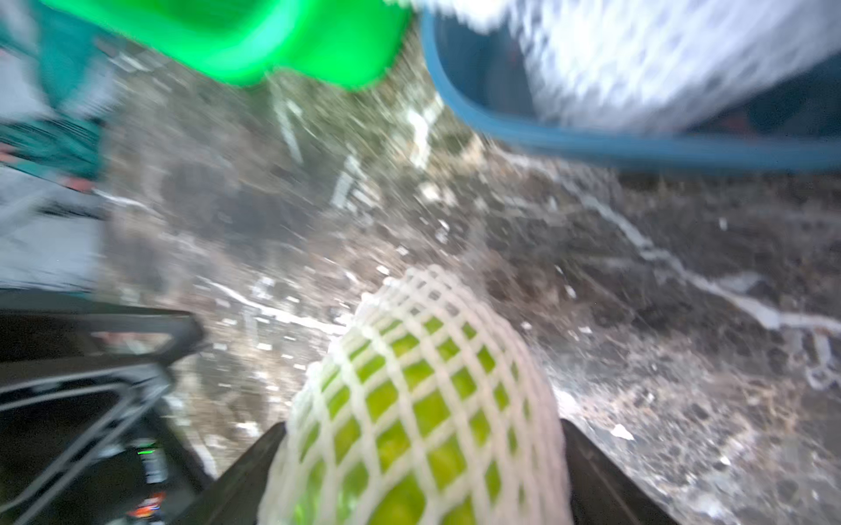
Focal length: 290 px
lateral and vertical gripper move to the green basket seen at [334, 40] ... Left 4.4cm and up 11.9cm
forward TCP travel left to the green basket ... 12.2cm
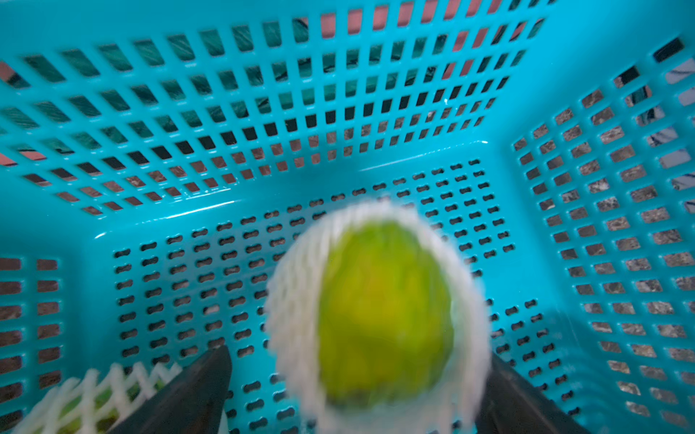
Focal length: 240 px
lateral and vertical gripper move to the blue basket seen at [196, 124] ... Left 7.0cm and up 7.6cm
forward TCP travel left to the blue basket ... 5.8cm
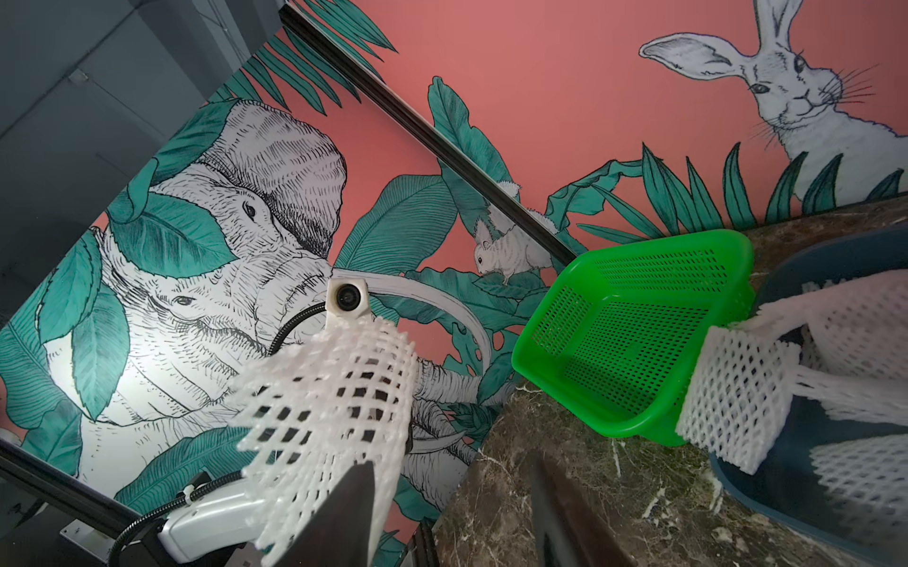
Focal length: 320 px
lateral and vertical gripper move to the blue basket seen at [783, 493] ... Right 27.5cm and down 16.8cm
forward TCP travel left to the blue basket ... 10.5cm
